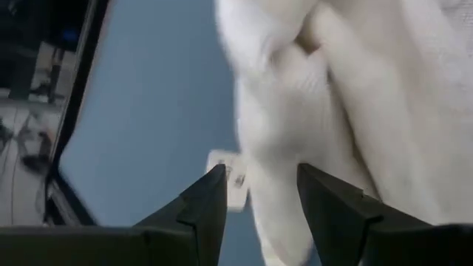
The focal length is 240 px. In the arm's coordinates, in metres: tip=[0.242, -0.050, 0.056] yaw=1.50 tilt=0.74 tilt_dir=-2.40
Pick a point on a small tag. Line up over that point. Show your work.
Small tag: pixel (224, 157)
Going straight down, the gripper lands at: (312, 173)
Error right in the image ~ -0.079 m
Error up in the image ~ 0.013 m
Image right, in the arm's axes = (cos(yaw), sin(yaw)) = (cos(1.50), sin(1.50)) = (0.071, 0.997)
Image up, in the arm's axes = (-sin(yaw), cos(yaw)) = (-0.997, 0.071)
Move = error right * image right + error up * image up = -0.079 * (0.071, 0.997) + 0.013 * (-0.997, 0.071) = (-0.019, -0.078) m
Goal = tip + move = (0.242, -0.050) + (-0.019, -0.078) = (0.223, -0.128) m
Length of the move = sqrt((-0.019)**2 + (-0.078)**2) = 0.080 m
Lined up before moving (within 0.02 m)? 0.080 >= 0.02, so no
